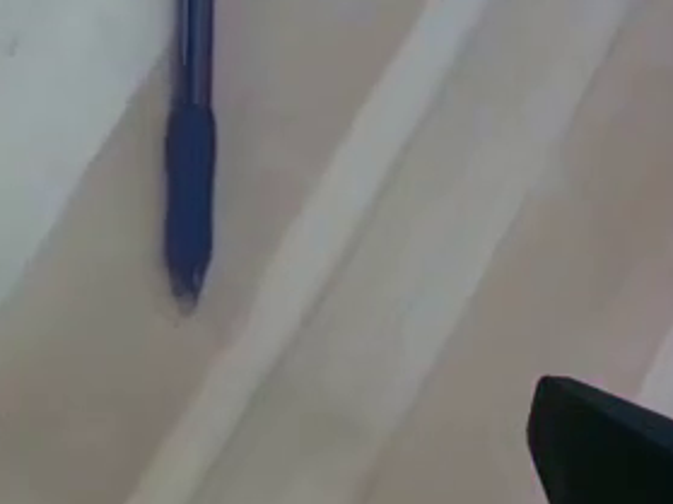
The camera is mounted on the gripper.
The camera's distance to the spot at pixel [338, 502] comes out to 18.1 centimetres.
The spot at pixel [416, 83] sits 19.6 centimetres from the camera.
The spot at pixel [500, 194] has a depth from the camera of 20.0 centimetres.
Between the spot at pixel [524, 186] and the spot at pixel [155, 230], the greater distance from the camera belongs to the spot at pixel [524, 186].
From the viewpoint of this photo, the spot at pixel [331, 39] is 19.1 centimetres away.
